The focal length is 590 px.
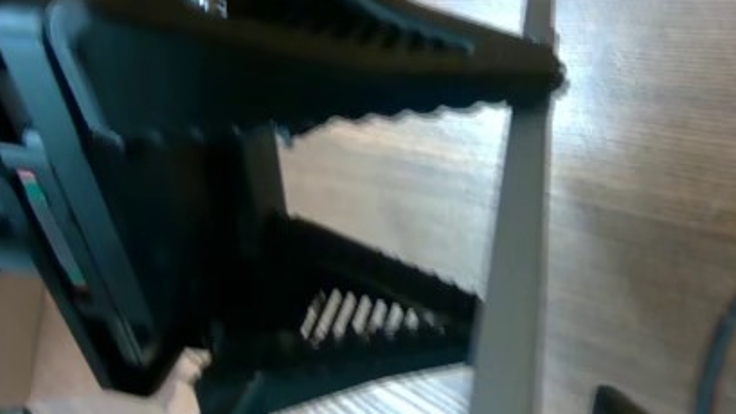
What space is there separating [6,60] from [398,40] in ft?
0.209

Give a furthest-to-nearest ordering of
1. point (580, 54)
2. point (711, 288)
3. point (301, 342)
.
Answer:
point (580, 54) → point (711, 288) → point (301, 342)

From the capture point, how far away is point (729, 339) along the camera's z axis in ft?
0.747

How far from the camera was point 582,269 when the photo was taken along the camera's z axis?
0.275 metres

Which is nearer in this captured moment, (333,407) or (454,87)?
(454,87)

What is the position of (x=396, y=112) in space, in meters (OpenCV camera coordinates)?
(0.005, -0.016, 0.101)

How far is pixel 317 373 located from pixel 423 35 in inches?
3.38

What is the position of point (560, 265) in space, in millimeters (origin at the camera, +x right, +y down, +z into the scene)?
(97, 29, 283)

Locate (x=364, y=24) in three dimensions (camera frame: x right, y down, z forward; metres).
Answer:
(0.000, -0.037, 0.118)

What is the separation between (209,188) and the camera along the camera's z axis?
15.7 centimetres

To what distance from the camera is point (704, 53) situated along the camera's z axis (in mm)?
242

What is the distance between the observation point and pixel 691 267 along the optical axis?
0.240 m

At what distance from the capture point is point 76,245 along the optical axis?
0.118 m

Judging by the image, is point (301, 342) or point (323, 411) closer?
point (301, 342)

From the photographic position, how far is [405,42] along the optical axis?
110 millimetres

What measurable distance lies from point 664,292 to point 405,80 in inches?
8.02

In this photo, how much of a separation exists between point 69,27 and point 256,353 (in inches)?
3.72

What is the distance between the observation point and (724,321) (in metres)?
0.229

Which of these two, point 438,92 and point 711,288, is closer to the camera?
point 438,92

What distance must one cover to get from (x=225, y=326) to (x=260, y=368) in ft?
0.069

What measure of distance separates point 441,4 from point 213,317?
25.5 centimetres

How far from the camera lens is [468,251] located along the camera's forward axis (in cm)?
32.3

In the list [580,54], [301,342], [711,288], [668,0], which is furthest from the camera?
[580,54]
